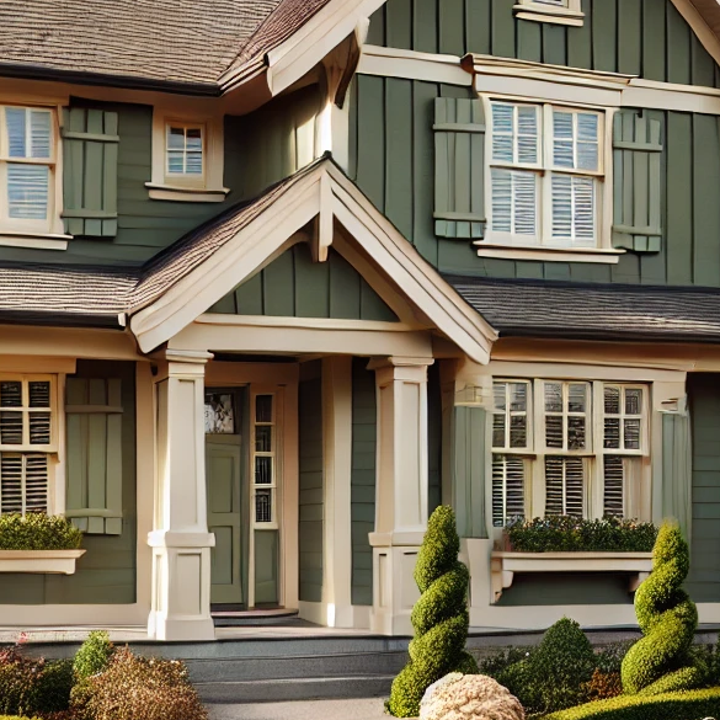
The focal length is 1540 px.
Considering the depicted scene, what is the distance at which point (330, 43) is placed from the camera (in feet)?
52.9

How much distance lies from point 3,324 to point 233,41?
5492 mm

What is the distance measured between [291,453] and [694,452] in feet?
15.6

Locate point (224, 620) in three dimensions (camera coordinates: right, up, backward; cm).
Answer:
(-145, -279, -1646)

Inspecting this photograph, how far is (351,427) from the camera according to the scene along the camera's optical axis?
54.2ft

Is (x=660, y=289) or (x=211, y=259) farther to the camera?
(x=660, y=289)

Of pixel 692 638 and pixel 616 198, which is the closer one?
pixel 692 638

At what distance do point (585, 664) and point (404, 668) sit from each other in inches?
69.2

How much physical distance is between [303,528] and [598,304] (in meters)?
4.19

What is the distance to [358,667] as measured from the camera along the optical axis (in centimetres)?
1535

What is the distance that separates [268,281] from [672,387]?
5.19 metres

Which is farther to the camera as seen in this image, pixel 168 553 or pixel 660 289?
pixel 660 289

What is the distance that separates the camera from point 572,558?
1700cm

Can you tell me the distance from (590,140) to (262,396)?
4909 millimetres

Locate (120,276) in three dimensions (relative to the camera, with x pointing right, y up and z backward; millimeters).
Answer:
(-2610, 910, -16586)

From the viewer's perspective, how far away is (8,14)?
17.5 m

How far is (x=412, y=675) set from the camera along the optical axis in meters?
14.2

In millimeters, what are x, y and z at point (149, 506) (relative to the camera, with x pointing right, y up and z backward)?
(-2242, -1559, -16321)

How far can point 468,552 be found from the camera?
1673 cm

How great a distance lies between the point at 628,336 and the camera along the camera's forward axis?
16.9 meters

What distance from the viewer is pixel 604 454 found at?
1758cm
